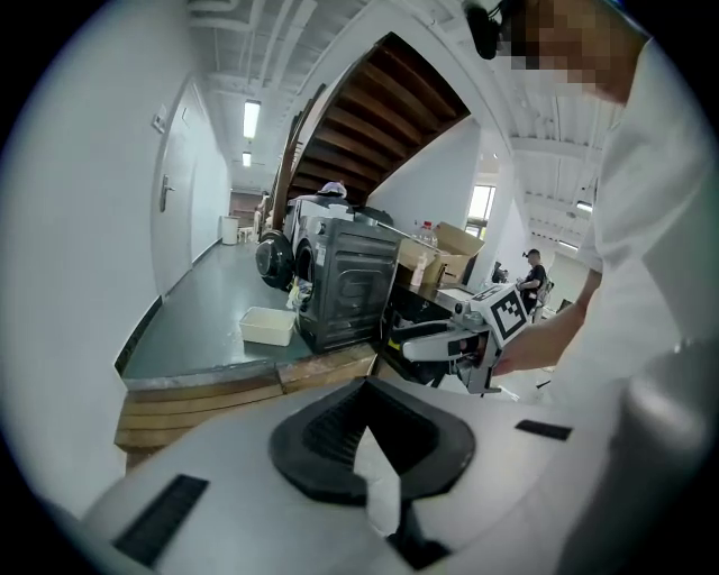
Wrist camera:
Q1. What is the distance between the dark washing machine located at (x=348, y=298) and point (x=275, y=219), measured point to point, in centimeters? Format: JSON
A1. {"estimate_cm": 195.7}

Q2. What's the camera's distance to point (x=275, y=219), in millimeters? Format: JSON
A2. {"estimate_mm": 2186}

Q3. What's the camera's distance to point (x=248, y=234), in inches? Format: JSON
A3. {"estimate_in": 182.7}

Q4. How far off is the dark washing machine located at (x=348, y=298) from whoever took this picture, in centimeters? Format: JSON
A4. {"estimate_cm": 102.9}

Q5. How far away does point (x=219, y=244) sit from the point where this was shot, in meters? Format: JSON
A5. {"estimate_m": 3.587}

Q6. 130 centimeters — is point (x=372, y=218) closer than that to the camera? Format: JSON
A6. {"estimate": false}

